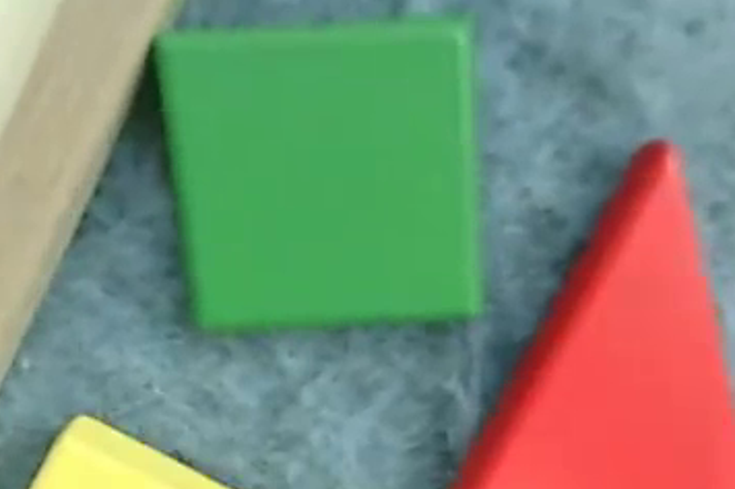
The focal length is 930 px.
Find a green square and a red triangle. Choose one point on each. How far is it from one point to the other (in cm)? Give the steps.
Green square: at (323, 143), depth ~ 10.6 cm
Red triangle: at (603, 473), depth ~ 11.9 cm
Gap in the image plane ~ 5.2 cm
Depth gap = 11.9 - 10.6 = 1.3 cm
Total distance = sqrt(gap in the image plane**2 + depth gap**2) = sqrt(5.2**2 + 1.3**2) = 5.4 cm
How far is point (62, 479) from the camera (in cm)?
11.7
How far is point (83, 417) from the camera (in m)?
0.122
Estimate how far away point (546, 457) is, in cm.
11.7
